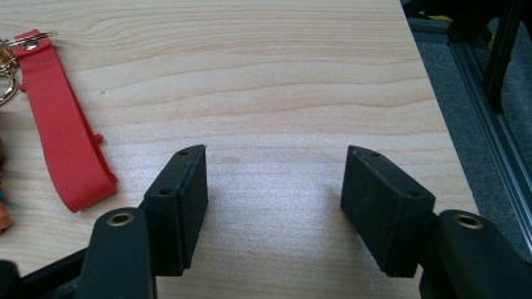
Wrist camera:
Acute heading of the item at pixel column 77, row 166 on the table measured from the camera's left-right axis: 54 degrees
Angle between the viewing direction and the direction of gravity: 31 degrees
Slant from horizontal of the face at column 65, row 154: 5 degrees
